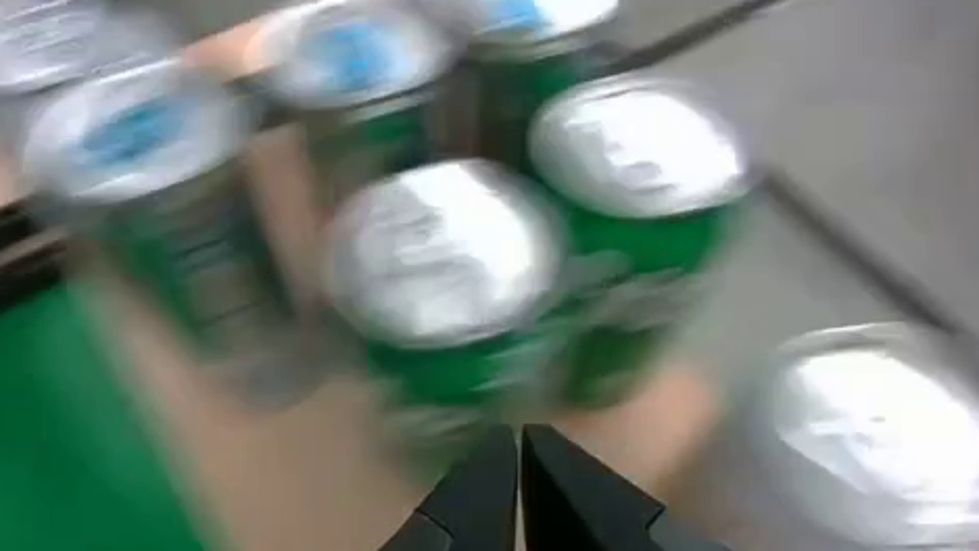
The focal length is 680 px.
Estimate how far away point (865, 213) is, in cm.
157.9
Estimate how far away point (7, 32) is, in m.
0.209
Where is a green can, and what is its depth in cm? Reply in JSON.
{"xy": [637, 157], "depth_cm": 18.7}
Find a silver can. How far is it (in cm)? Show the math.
Pixel: (357, 57)
Edge pixels: (293, 114), (442, 40)
Size in the image = √((442 − 293)² + (114 − 40)²) = 166 px
Actual size ≈ 4.8 cm
Depth = focal length × actual size ÷ size in the image = 680 × 4.8 ÷ 166 = 19.7 cm
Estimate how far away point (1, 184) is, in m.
0.522
